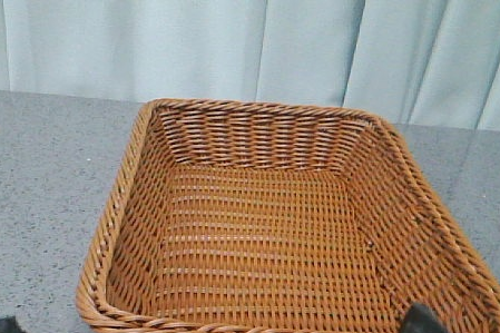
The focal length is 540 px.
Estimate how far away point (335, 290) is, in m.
0.398
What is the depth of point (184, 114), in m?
0.536
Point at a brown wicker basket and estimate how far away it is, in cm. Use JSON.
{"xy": [270, 238], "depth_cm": 44.6}
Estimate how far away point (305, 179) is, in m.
0.541
